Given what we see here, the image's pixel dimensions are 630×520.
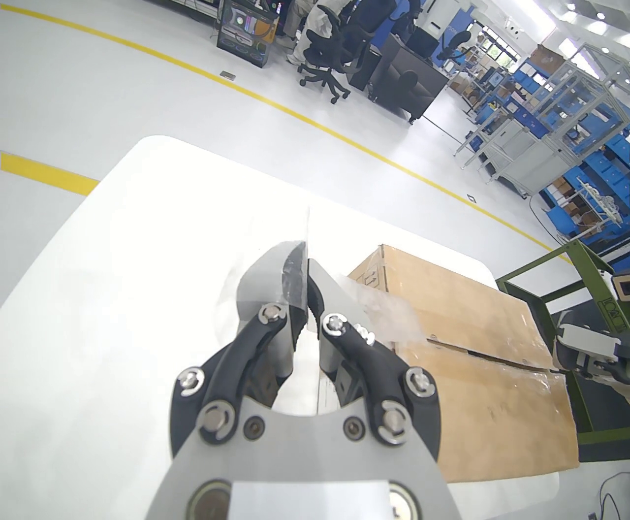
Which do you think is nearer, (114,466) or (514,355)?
(114,466)

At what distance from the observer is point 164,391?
0.27m

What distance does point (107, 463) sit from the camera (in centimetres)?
22.0

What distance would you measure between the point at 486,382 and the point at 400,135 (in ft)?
11.08

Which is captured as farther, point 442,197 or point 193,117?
point 442,197

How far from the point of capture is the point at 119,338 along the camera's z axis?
0.28m

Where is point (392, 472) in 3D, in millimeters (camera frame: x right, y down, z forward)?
(19, 48, 51)

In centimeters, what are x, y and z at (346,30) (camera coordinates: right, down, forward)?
(36.6, -212.0, 201.6)

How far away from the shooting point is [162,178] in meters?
0.43

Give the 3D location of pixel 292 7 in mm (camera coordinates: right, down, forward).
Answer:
(-163, -2967, 2529)

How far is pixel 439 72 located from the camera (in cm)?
287.7

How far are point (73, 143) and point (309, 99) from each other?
209.8 centimetres

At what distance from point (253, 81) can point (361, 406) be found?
8.900 feet

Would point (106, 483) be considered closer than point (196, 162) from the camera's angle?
Yes

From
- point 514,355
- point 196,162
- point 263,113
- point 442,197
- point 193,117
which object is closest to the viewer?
point 514,355

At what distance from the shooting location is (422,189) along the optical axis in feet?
7.82

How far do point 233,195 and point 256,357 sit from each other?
17.68 inches

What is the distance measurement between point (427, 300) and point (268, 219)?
320mm

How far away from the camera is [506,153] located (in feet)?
11.34

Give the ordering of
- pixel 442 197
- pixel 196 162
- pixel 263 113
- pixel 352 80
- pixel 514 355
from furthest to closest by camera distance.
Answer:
pixel 352 80, pixel 442 197, pixel 263 113, pixel 196 162, pixel 514 355

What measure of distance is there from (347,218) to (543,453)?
1.588 feet

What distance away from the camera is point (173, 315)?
1.043 feet

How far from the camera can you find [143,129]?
1289 millimetres
